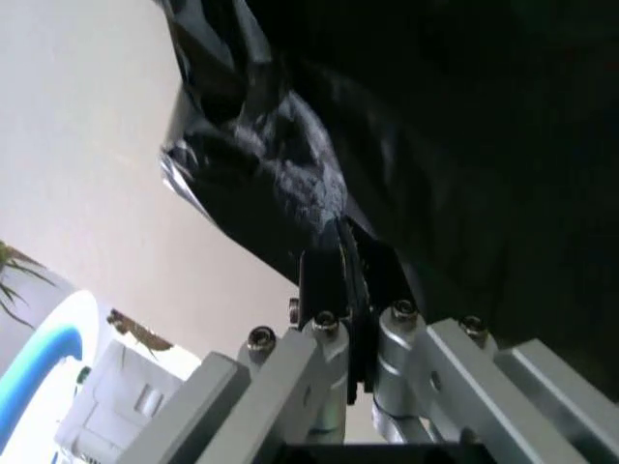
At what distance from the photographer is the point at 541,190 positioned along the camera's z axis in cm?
20.2

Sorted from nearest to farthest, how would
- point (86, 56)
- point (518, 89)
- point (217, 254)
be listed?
point (518, 89) → point (86, 56) → point (217, 254)

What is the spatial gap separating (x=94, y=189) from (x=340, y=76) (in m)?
0.406

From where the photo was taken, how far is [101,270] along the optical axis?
0.555m

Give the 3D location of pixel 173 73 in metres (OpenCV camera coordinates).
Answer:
(-0.128, -0.117, 0.302)

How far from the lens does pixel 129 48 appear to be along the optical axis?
30.2 cm

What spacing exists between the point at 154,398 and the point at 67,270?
0.674 metres

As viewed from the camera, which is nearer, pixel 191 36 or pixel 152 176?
pixel 191 36

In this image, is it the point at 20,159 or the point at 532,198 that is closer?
the point at 532,198

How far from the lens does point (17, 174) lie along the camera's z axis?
1.543 ft

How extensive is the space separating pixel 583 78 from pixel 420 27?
0.089 metres

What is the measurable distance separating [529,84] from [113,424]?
129.7 cm

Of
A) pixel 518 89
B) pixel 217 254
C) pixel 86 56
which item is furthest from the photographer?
pixel 217 254

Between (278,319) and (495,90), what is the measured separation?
1.198 ft

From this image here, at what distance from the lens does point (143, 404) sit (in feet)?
3.625

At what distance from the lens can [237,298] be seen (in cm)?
47.9

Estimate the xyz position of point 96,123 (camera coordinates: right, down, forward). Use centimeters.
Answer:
(-24.9, -10.0, 36.9)

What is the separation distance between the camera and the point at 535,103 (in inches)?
7.19

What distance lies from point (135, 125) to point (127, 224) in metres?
0.154

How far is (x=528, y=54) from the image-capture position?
0.173m

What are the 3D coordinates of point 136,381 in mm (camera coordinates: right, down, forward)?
(-612, 396, 1124)

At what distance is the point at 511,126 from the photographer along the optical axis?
0.632 ft

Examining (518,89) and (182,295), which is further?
(182,295)
